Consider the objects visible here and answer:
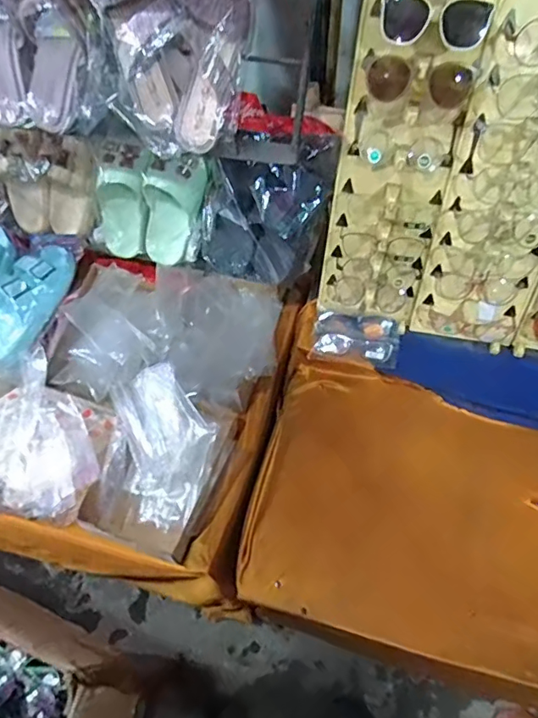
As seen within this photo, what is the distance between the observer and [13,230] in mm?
953

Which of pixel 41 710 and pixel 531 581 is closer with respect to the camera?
pixel 41 710

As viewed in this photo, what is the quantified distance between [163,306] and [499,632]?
28.38 inches

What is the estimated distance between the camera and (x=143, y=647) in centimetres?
127.0

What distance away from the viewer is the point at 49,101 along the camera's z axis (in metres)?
0.69

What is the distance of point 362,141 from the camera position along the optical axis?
0.69m

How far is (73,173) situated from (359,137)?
48.5 centimetres

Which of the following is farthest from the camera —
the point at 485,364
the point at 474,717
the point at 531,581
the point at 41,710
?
the point at 474,717

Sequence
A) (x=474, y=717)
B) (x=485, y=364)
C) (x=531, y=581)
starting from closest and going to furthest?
(x=531, y=581) < (x=485, y=364) < (x=474, y=717)

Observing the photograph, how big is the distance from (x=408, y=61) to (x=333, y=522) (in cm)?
68.5

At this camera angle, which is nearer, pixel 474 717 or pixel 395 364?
pixel 395 364

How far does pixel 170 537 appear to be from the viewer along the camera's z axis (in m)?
0.74

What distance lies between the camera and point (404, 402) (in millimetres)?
838

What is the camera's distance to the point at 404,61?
629mm

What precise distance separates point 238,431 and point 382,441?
0.787ft

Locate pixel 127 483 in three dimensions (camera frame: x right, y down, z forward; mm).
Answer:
(-213, 188, 737)

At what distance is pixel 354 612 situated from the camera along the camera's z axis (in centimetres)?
79.9

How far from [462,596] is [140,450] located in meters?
0.55

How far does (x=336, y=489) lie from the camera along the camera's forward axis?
835mm

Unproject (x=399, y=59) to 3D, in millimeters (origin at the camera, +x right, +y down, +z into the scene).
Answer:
(165, -377, 629)

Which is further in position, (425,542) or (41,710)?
(425,542)

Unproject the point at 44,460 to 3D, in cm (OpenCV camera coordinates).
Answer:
(-34.5, 15.7, 75.3)

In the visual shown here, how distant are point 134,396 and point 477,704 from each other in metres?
1.11
